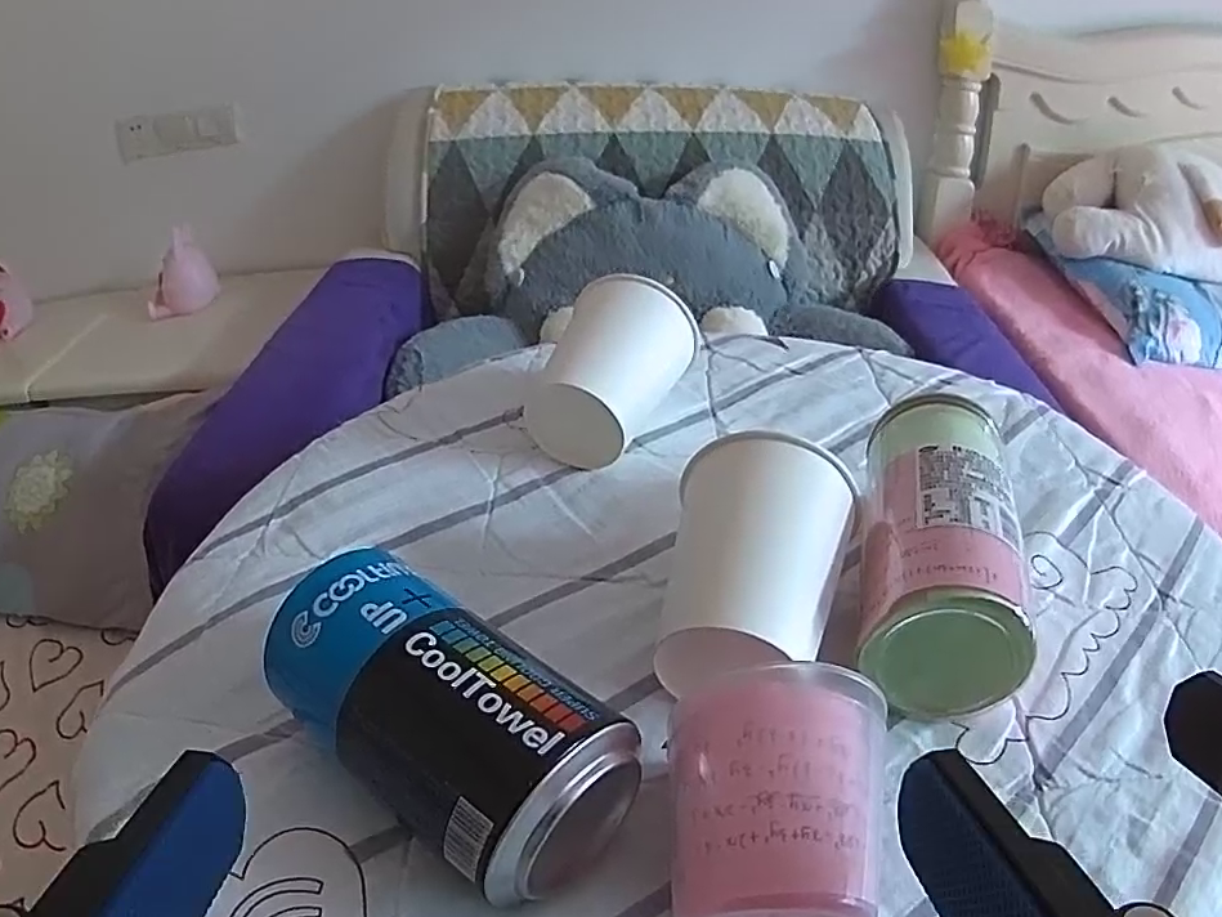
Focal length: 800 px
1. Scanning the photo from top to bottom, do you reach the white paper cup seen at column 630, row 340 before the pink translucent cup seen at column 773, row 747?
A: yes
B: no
A: yes
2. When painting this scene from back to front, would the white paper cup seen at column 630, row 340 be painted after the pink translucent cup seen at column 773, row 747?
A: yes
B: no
B: no
